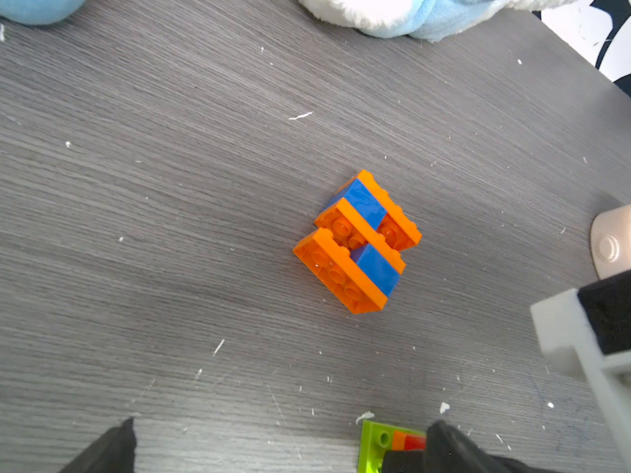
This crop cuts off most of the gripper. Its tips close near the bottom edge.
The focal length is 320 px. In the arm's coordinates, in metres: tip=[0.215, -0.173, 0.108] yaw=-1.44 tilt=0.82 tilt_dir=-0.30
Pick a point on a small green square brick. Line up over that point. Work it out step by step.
Small green square brick: at (375, 431)
Spot straight below the gripper: (204, 405)
Gap right in the picture ≈ 0.113 m
Gap up in the picture ≈ -0.020 m
Picture right, in the arm's axes = (cos(yaw), sin(yaw)) = (cos(-1.44), sin(-1.44)) = (0.130, -0.991)
Picture up, in the arm's axes = (-sin(yaw), cos(yaw)) = (0.991, 0.130)
Move = gap right * picture right + gap up * picture up = 0.113 * (0.130, -0.991) + (-0.020) * (0.991, 0.130) = (-0.005, -0.115) m
New position = tip + move = (0.215, -0.173) + (-0.005, -0.115) = (0.210, -0.288) m
Distance to move = sqrt((-0.005)^2 + (-0.115)^2) = 0.115 m
Lined up already (within 0.02 m)? 0.115 >= 0.02, so no
